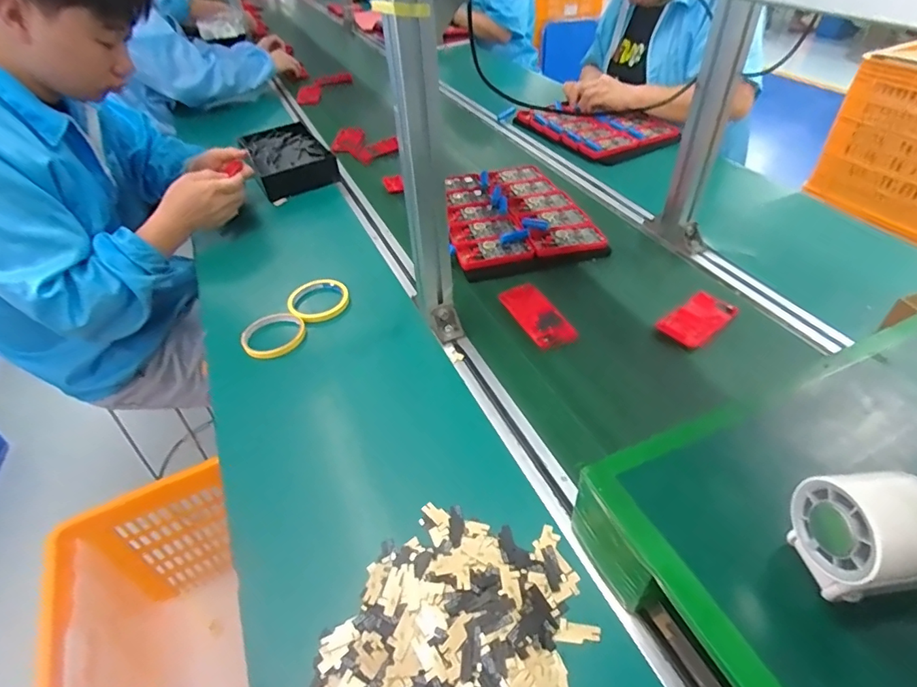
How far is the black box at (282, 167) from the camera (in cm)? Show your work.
Endpoints: (255, 177), (331, 152)
True size ≈ 17.9 cm
Apparent size = √((331 − 255)² + (177 − 152)²) = 80 px
Focal length ≈ 500 px
Distance from the camera = focal length × true size ÷ apparent size = 500 × 17.9 ÷ 80 = 111.9 cm
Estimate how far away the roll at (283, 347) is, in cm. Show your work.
Endpoints: (241, 346), (305, 325)
True size ≈ 9.9 cm
Apparent size = √((305 − 241)² + (346 − 325)²) = 67 px
Distance from the camera = focal length × true size ÷ apparent size = 500 × 9.9 ÷ 67 = 73.9 cm
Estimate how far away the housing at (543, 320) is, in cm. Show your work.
Endpoints: (511, 288), (563, 345)
True size ≈ 11.3 cm
Apparent size = √((563 − 511)² + (345 − 288)²) = 77 px
Distance from the camera = focal length × true size ÷ apparent size = 500 × 11.3 ÷ 77 = 73.4 cm
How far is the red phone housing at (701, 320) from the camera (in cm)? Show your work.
Endpoints: (654, 325), (737, 309)
True size ≈ 12.0 cm
Apparent size = √((737 − 654)² + (325 − 309)²) = 85 px
Distance from the camera = focal length × true size ÷ apparent size = 500 × 12.0 ÷ 85 = 70.6 cm
